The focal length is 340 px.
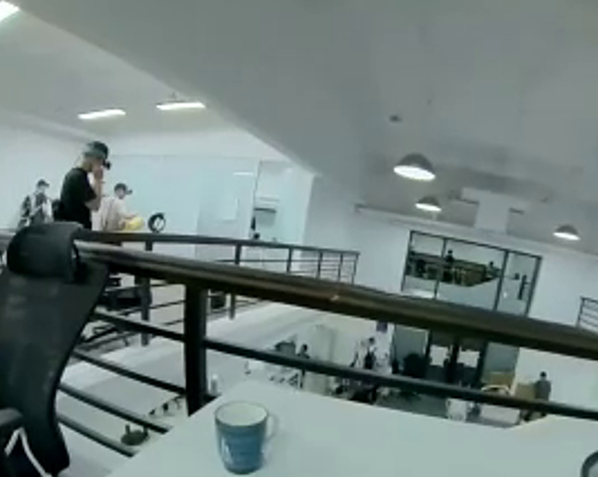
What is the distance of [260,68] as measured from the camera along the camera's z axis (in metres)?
3.46

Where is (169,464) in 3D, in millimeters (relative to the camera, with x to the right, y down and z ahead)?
(-228, 322, 476)

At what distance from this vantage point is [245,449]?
0.45 meters

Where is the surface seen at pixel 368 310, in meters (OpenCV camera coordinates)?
(0.169, 0.178, 0.845)

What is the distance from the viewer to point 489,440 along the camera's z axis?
544 mm

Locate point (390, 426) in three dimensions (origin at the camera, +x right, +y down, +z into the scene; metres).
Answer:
(0.167, 0.385, 0.613)

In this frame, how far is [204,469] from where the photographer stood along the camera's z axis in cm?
47.3

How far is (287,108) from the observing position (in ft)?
13.74

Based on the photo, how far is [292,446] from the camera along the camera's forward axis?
0.54 m

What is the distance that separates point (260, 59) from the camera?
3.38 metres

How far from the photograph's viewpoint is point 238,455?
0.45 metres

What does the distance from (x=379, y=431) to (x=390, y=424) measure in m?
0.04

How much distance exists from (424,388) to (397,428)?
241 mm

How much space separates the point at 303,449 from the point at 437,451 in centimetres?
25.6

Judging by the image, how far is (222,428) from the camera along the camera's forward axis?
1.513ft
